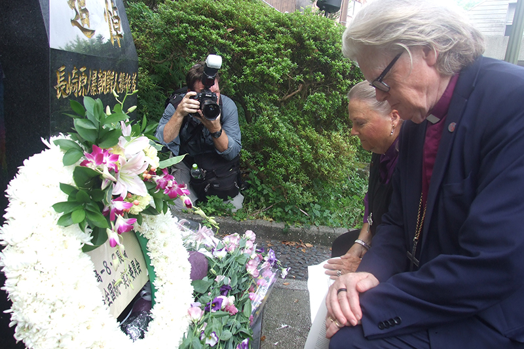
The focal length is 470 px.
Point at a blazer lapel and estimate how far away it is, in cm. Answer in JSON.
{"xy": [448, 140], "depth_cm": 115.1}
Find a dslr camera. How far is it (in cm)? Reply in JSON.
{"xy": [206, 93], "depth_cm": 224.6}
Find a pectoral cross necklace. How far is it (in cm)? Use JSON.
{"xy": [416, 235], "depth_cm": 126.1}
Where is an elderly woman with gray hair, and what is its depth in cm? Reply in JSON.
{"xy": [381, 171], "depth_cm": 171.9}
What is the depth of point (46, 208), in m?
1.08
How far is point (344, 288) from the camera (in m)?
1.23
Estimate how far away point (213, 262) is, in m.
1.54
